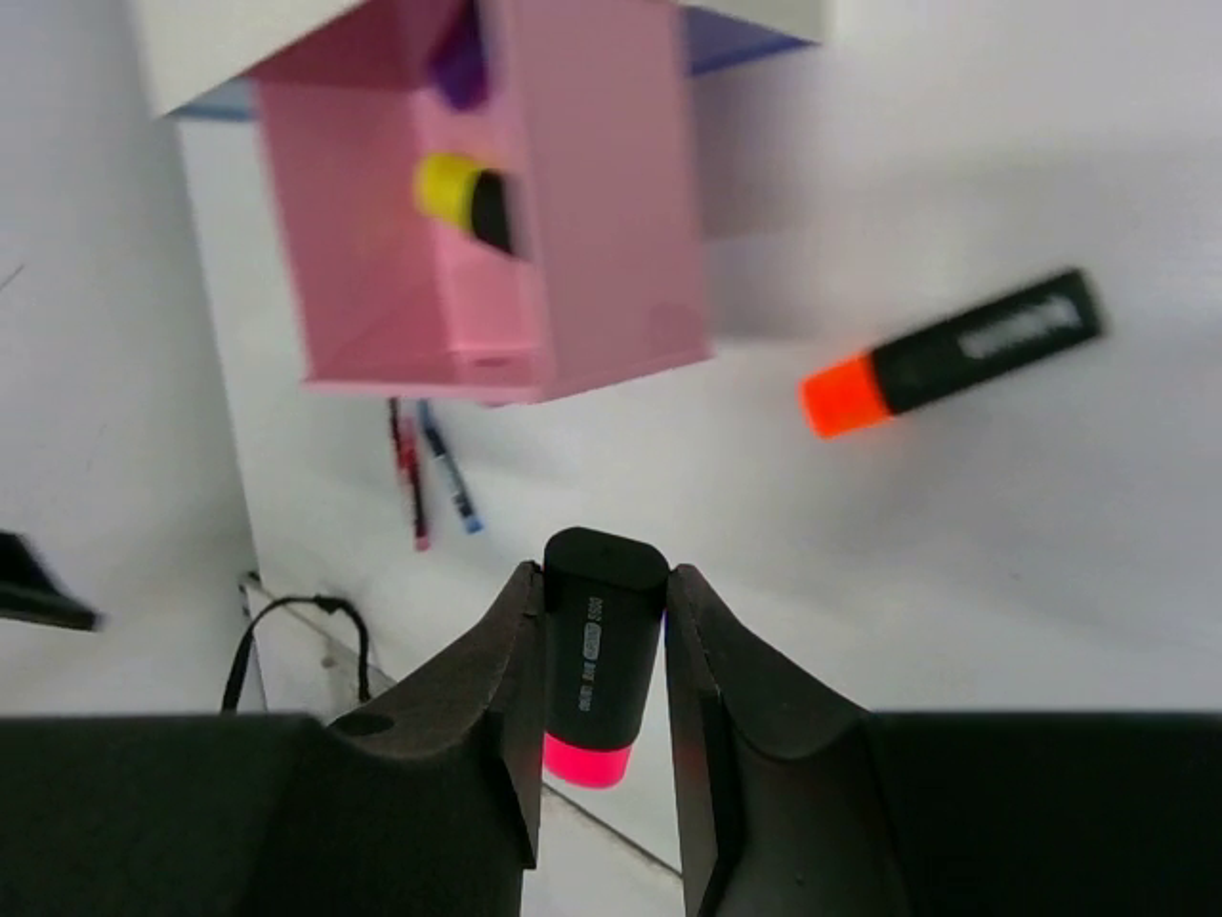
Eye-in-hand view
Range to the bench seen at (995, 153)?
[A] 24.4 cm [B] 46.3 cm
[A]
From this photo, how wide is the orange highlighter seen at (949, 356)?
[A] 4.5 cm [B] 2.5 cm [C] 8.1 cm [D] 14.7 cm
[B]
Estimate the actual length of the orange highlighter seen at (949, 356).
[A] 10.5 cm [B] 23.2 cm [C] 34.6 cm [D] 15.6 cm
[A]
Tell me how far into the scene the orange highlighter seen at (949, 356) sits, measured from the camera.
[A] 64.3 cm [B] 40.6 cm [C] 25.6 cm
[C]
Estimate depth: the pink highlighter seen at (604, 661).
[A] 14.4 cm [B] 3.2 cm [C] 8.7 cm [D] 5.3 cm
[A]
